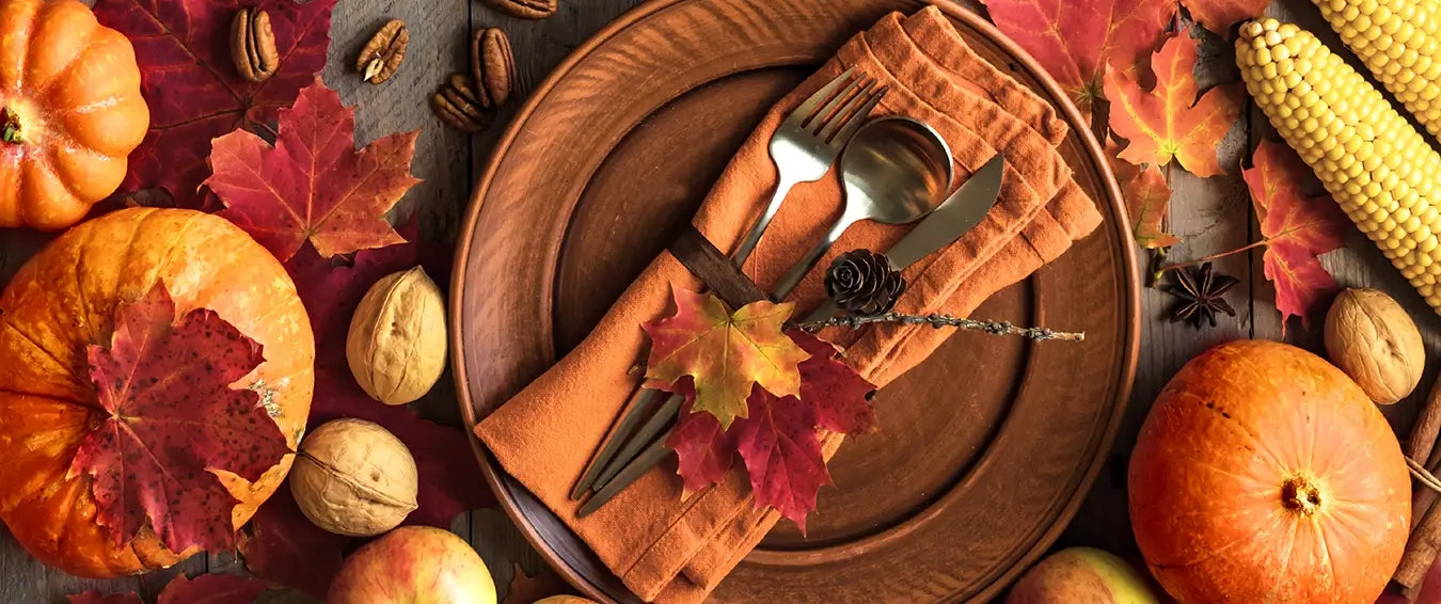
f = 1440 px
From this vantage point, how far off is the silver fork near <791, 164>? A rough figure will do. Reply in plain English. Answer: Roughly 55 centimetres from the viewpoint.
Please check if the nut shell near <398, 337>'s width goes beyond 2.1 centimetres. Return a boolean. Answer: true
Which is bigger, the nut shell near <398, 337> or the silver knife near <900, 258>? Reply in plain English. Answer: Looks like the silver knife.
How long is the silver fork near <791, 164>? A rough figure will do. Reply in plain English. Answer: Roughly 19 centimetres.
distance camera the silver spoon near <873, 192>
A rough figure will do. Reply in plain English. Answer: It's roughly 54 centimetres from the lens.
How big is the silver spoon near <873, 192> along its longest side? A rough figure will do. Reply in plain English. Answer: Best guess, 20 centimetres.
